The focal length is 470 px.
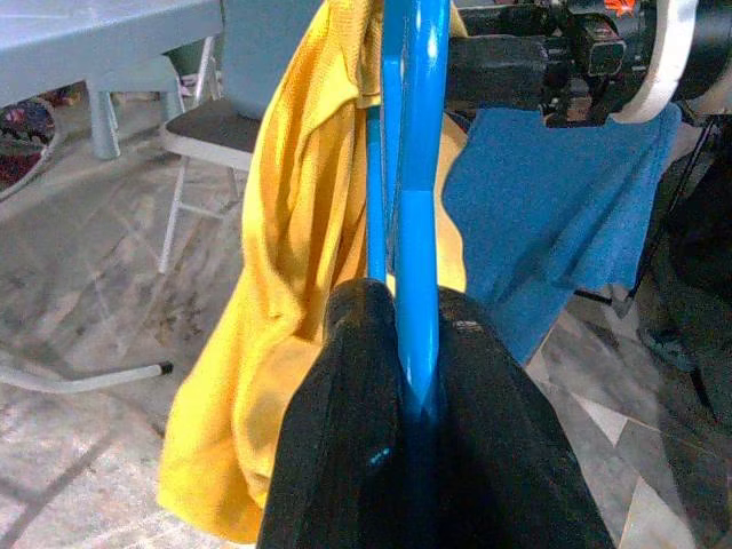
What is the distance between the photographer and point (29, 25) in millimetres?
397

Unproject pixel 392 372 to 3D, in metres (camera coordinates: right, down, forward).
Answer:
(0.003, 0.014, 0.066)

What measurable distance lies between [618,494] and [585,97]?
38.59 inches

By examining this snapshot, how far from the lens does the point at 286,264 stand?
0.161 metres

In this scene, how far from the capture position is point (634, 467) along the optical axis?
97.7 cm

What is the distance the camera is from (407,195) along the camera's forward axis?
7.6cm

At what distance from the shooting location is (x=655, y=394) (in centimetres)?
114.0

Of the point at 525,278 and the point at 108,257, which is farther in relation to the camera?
the point at 108,257

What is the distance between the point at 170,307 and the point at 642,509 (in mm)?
1090

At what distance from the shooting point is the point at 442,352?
0.237 ft

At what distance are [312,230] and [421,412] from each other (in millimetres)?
108

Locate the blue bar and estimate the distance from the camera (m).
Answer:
(415,172), 0.075 m

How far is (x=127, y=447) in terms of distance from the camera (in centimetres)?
84.9

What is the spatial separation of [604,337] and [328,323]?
4.484 ft

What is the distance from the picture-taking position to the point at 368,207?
0.153m

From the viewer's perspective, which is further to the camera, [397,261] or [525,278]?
[525,278]

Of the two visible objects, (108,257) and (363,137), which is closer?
(363,137)

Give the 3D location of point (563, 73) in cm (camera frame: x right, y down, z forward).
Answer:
(7.8, -8.1, 18.9)
